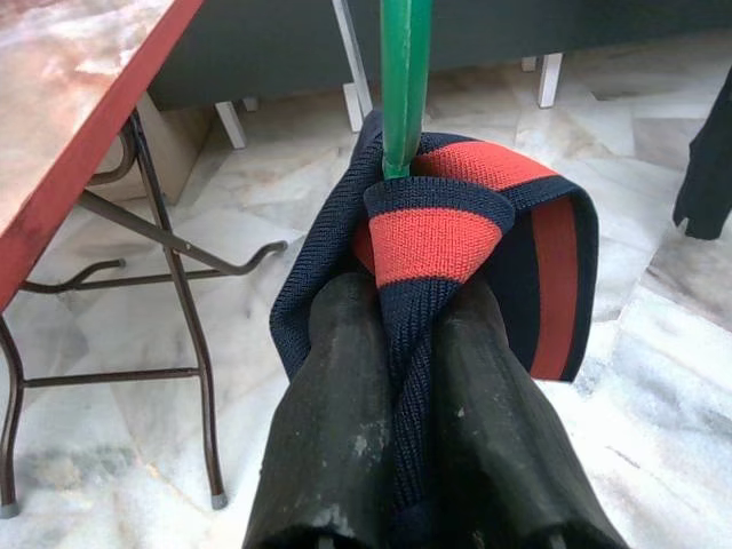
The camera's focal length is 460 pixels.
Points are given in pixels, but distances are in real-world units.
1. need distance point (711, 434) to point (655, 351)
~15.5 cm
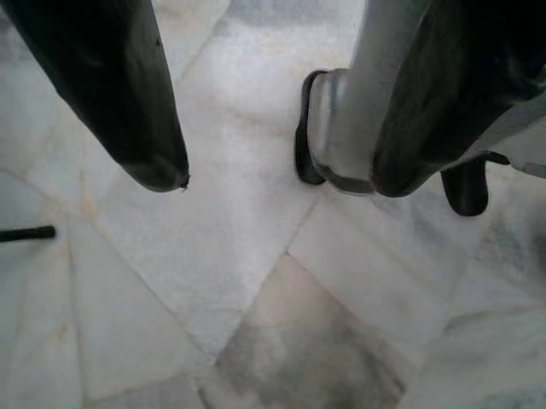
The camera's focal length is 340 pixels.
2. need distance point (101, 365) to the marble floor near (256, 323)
~27.4 cm
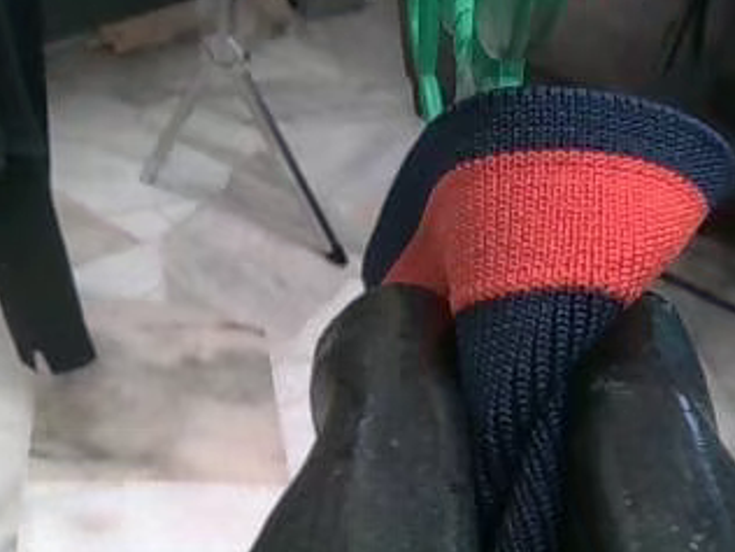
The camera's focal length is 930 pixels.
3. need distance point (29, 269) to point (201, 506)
~33.1 cm
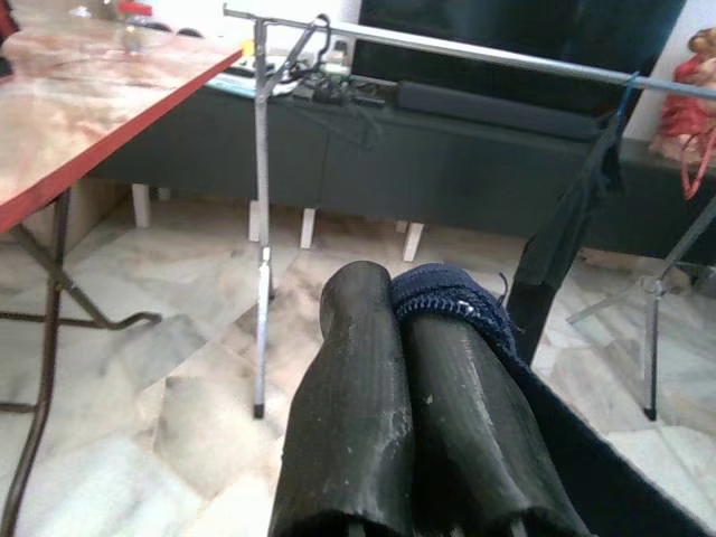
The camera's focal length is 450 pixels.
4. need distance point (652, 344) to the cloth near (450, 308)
~142.0 cm
